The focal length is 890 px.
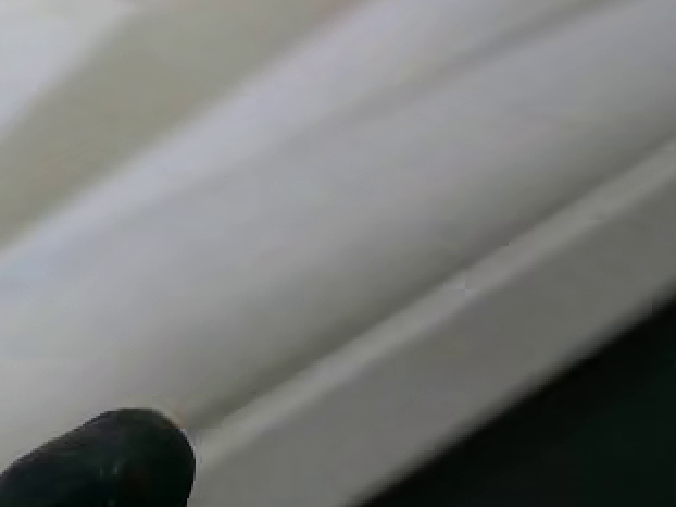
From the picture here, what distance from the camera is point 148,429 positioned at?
0.09 m

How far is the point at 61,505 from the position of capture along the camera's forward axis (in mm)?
75

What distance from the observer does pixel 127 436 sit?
0.292 feet

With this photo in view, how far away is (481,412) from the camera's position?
0.17 meters

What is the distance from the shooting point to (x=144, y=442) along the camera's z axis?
8.9 cm

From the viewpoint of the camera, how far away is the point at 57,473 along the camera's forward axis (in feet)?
0.26
